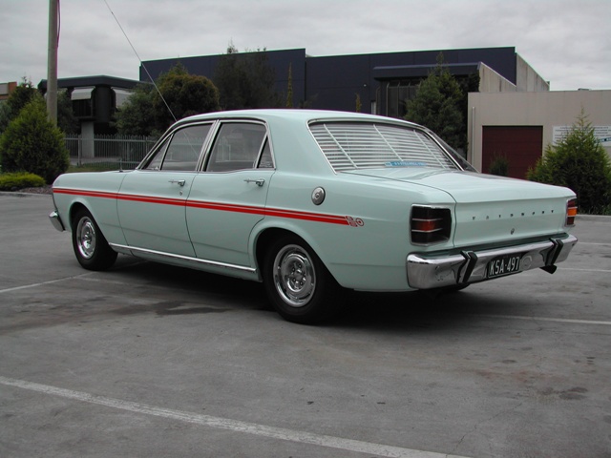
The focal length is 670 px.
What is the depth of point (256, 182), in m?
4.18
